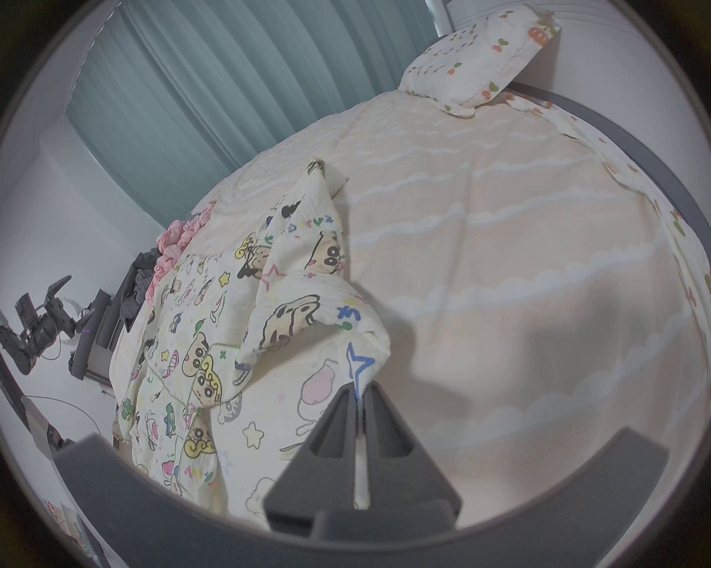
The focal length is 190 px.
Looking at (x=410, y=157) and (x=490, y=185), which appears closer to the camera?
(x=490, y=185)

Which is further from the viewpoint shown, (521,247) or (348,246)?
(348,246)

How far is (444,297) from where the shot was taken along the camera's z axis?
117mm

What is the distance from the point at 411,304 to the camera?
0.12 m

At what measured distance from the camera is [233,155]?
1205mm

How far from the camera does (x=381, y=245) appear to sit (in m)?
0.16

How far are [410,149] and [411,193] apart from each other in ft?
0.39

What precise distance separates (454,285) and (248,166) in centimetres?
120.5

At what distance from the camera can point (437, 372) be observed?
0.10m

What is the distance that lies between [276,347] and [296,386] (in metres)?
0.04

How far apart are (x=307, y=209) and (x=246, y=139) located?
5.166 ft

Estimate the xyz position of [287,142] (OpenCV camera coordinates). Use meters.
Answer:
(-0.343, -0.721, 0.803)

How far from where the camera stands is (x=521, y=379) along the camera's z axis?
0.08 metres

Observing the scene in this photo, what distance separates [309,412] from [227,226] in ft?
1.41

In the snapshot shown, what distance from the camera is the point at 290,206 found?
21.3 cm

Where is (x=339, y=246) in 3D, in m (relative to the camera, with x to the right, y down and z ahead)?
(-0.014, -0.034, 0.171)

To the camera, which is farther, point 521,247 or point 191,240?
point 191,240

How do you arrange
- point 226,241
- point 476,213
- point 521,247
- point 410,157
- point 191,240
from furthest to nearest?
point 191,240 → point 226,241 → point 410,157 → point 476,213 → point 521,247

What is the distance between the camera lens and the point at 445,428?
0.08 m

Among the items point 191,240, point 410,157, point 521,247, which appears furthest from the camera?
point 191,240

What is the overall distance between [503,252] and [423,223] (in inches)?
2.74

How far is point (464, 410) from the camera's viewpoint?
0.274 ft

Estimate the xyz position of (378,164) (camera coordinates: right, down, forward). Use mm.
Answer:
(33, -172, 246)
